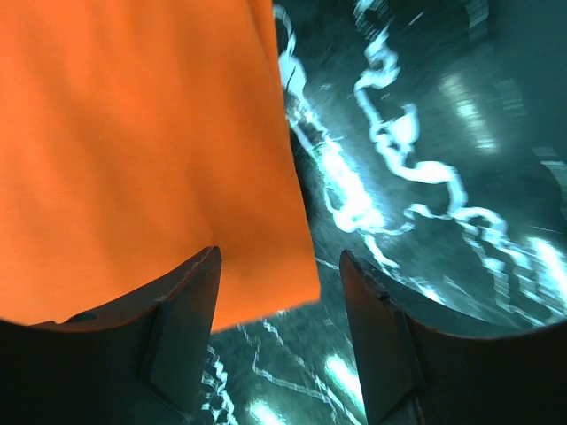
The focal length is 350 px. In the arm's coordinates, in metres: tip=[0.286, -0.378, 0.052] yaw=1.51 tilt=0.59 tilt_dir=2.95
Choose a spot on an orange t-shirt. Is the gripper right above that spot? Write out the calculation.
Orange t-shirt: pixel (146, 152)
Spot straight below the gripper: (278, 252)
Error right in the image ≈ -0.054 m
Error up in the image ≈ 0.046 m
Image right, in the arm's axes = (cos(yaw), sin(yaw)) = (cos(1.51), sin(1.51)) = (0.061, 0.998)
Image up, in the arm's axes = (-sin(yaw), cos(yaw)) = (-0.998, 0.061)
Move = error right × image right + error up × image up = -0.054 × (0.061, 0.998) + 0.046 × (-0.998, 0.061) = (-0.049, -0.051) m
Goal = tip + move = (0.286, -0.378) + (-0.049, -0.051) = (0.237, -0.429) m
Length of the move = √((-0.049)² + (-0.051)²) = 0.071 m
Lined up (within 0.02 m)? 0.071 ≥ 0.02, so no
